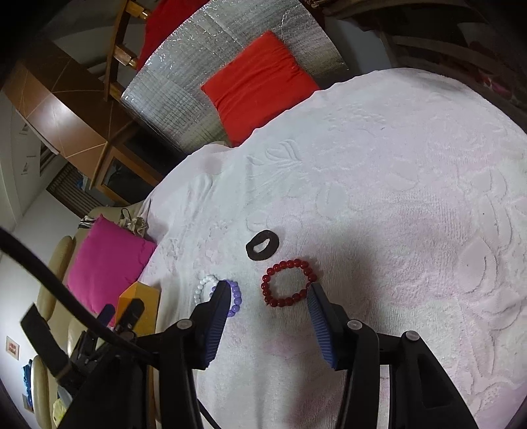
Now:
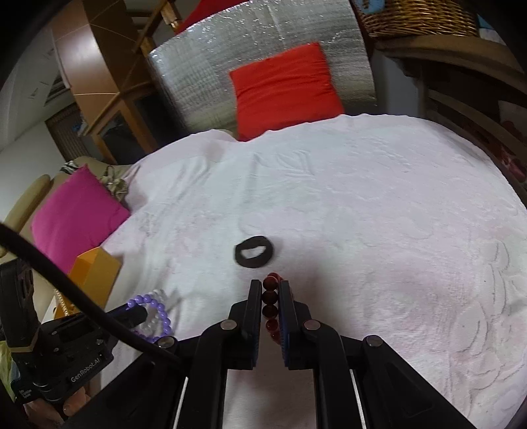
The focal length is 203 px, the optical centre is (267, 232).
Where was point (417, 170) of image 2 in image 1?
[394, 123]
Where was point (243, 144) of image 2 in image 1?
[237, 149]
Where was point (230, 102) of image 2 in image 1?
[213, 114]
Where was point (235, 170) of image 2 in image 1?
[235, 177]
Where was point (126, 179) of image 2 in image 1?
[143, 215]
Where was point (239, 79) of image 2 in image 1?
[212, 90]
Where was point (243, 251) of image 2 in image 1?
[254, 248]
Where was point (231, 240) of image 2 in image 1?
[243, 241]
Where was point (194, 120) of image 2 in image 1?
[186, 141]
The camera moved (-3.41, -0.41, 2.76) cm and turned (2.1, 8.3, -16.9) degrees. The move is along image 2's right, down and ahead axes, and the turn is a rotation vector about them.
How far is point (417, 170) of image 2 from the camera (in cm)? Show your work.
In image 1: (394, 123)
Lens distortion: too large to triangulate
Depth by eye: about 23.8 cm
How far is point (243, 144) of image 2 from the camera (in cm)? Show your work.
In image 1: (237, 149)
Lens distortion: too large to triangulate
Depth by eye: about 56.7 cm
